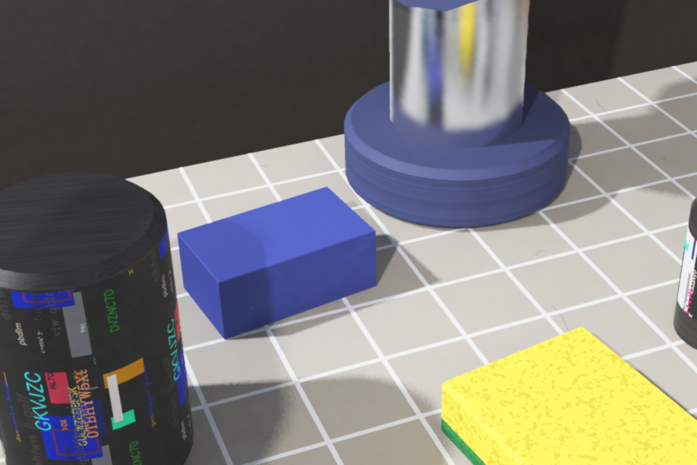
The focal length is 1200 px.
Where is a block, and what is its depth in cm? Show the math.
Location: (277, 261)
Endpoints: (186, 290), (375, 231)
Span in pixels = sqrt((375 - 186)^2 + (290 - 231)^2) = 198 px
Actual span ≈ 9.4 cm
Depth = focal length * actual span / span in pixels = 1200 * 9.4 / 198 = 57.0 cm
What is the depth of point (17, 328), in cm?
40.3
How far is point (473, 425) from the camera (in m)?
0.458
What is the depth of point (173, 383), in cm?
44.6
